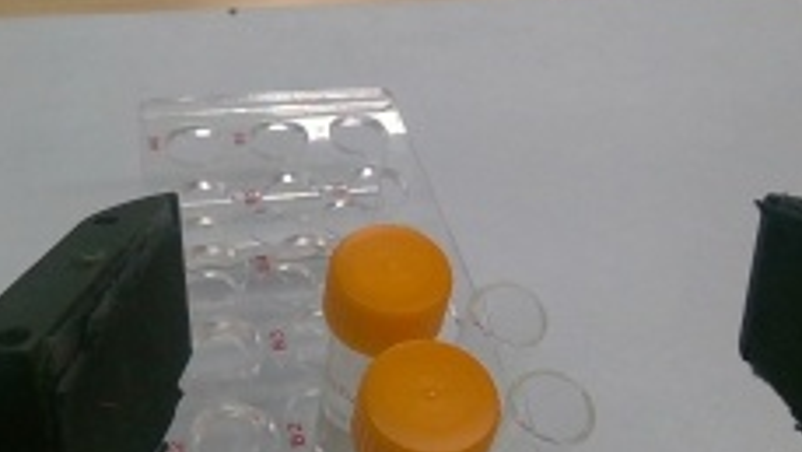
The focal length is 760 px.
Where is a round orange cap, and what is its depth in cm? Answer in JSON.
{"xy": [429, 411], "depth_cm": 10.8}
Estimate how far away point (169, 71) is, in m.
0.36
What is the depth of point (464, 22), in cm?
42.4
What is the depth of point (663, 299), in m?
0.29
